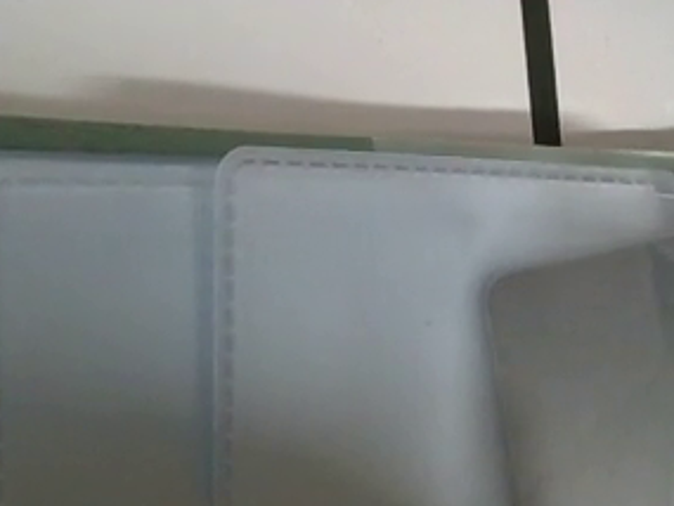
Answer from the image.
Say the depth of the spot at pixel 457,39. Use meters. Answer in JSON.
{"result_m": 0.102}
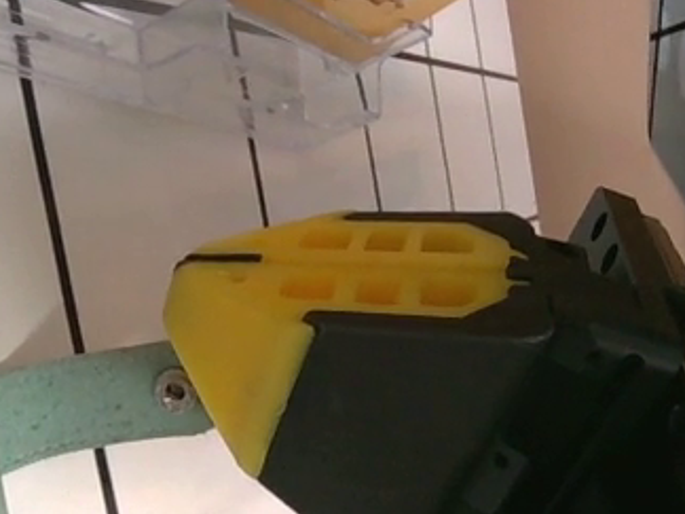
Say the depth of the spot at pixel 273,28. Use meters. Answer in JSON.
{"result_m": 0.254}
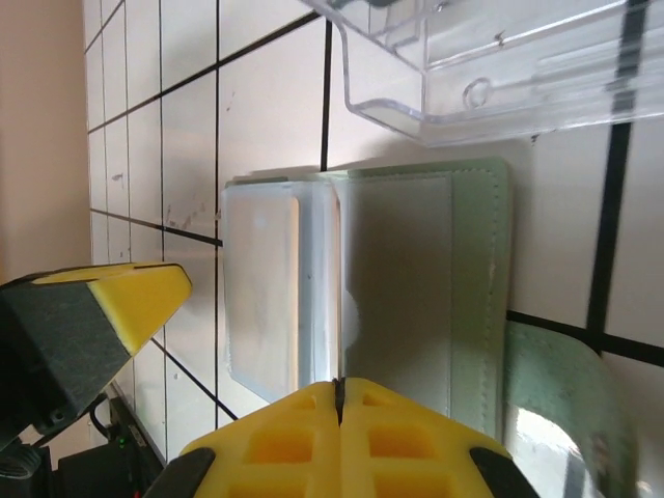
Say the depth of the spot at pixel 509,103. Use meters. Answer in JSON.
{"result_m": 0.101}
